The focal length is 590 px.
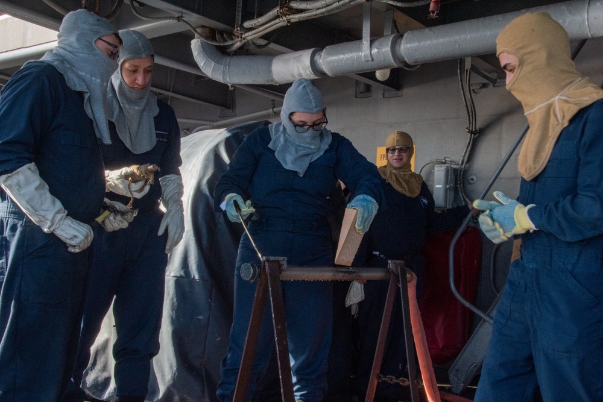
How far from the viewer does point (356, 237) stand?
2359mm

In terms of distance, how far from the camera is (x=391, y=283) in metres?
2.15

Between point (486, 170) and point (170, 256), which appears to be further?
point (486, 170)

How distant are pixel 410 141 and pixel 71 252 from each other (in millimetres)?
2412

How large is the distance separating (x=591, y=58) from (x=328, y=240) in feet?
7.32

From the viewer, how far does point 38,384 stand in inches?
76.2

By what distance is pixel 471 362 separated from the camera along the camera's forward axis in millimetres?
3455

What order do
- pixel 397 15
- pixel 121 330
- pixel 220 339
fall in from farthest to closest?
1. pixel 397 15
2. pixel 220 339
3. pixel 121 330

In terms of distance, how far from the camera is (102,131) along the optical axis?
215 cm

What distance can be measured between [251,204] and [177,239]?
37cm

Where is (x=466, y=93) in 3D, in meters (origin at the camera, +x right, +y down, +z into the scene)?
(1.14, -0.74, 4.08)

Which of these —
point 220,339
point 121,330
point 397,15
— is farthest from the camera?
point 397,15

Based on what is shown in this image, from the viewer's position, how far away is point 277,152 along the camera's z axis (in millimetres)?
2553

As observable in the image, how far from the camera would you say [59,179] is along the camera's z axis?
2.01 m

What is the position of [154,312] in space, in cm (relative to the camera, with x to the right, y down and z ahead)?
(-62, 47, 248)

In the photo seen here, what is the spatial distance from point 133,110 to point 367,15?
5.33 ft

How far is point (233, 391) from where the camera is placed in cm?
233

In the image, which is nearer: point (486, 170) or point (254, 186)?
point (254, 186)

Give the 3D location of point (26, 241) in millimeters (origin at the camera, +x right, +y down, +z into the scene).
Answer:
(-897, 134, 1929)

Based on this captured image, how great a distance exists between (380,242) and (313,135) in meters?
1.06

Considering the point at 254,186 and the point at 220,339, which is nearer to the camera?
the point at 254,186

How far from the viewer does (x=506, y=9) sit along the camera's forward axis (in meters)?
3.61

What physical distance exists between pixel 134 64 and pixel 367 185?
1096mm
